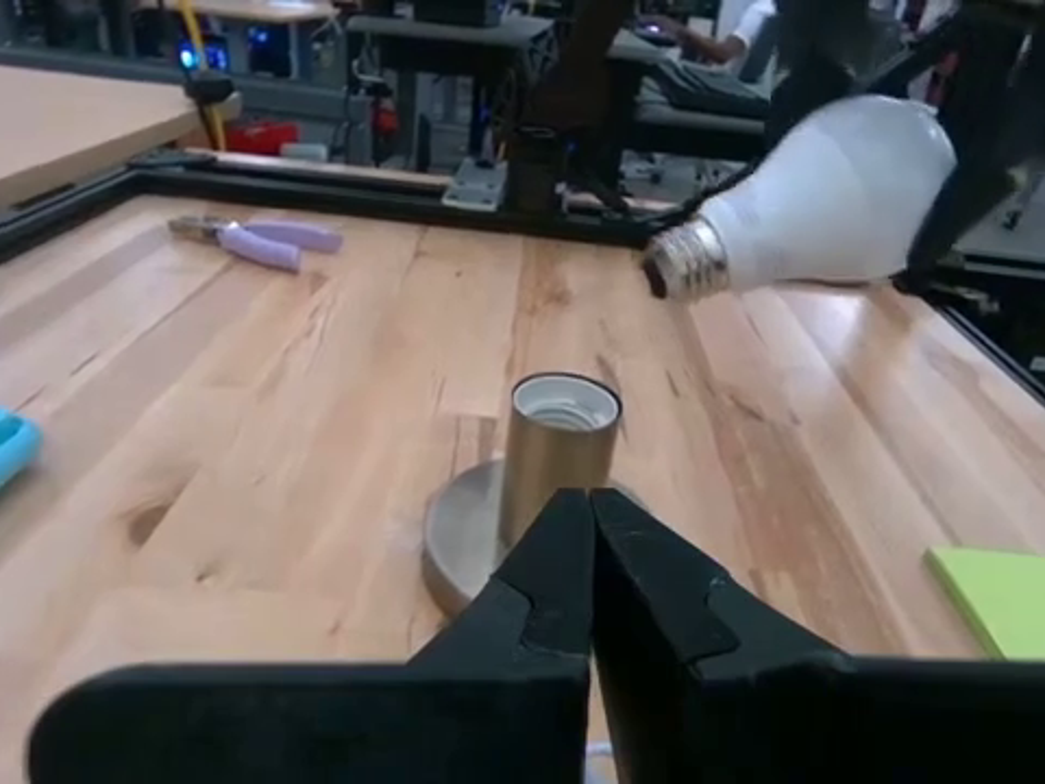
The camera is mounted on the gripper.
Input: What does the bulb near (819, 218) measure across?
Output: 4.7 cm
